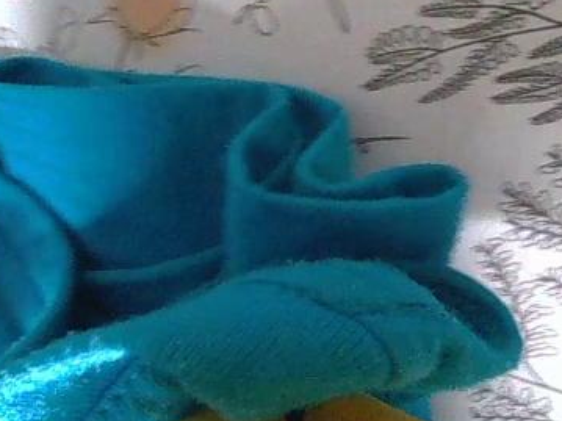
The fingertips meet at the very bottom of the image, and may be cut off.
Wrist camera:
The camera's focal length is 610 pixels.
After going 17 mm forward, am I still short of the cloth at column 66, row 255? Answer in JSON. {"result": true}
Relative to the gripper's current aim, how far over and up or down is the cloth, in millimeters? Answer in JSON. Use signs: + is right and down. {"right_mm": -47, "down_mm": -3}
